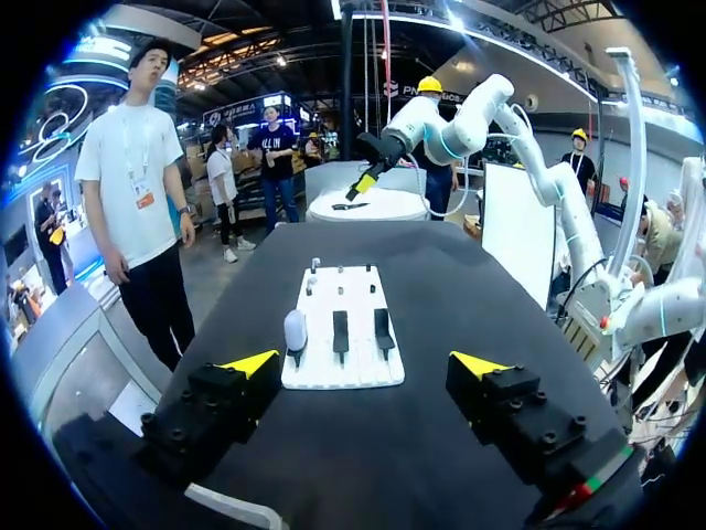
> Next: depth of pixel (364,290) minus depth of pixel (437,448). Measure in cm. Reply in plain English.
Roughly 26.1 centimeters.
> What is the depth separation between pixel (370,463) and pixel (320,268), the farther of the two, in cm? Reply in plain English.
The gap is 34.7 centimeters.
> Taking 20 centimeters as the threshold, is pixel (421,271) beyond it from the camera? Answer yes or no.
Yes
